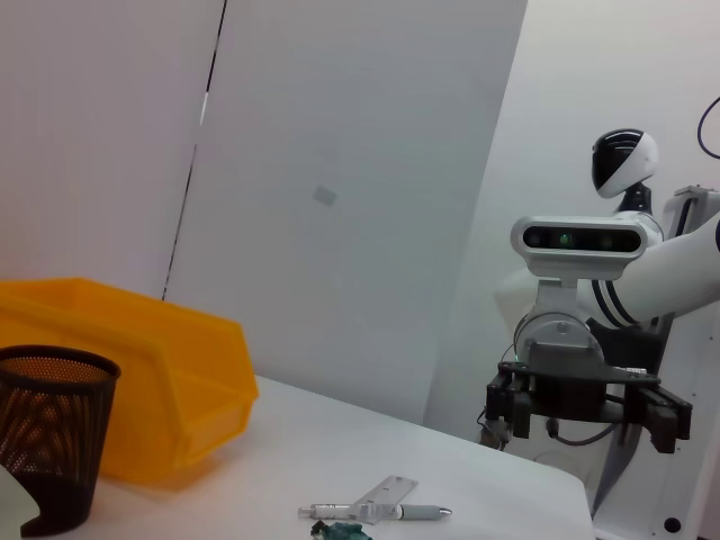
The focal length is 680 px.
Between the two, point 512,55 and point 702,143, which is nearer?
point 512,55

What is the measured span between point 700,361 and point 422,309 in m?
1.322

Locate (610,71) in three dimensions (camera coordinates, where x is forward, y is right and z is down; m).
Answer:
(2.279, 0.848, -0.666)

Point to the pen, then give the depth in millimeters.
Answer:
(377, 514), 578 millimeters

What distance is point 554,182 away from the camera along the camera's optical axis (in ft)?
7.623

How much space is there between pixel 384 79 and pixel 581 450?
1850 mm

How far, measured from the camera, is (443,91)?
90.1 centimetres

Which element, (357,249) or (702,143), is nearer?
(357,249)

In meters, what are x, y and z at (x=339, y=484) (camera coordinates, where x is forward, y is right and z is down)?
(0.639, -0.012, 0.196)

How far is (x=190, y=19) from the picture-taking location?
34.37 inches

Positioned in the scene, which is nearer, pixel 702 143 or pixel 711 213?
pixel 711 213

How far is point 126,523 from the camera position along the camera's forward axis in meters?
0.490

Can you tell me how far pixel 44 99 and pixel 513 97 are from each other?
190.8 centimetres

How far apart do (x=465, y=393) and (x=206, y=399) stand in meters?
1.899

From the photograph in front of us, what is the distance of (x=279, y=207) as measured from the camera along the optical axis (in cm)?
94.8

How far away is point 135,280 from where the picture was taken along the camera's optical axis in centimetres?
91.1

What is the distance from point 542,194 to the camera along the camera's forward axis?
2330 mm

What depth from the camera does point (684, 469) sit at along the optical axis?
6.335ft
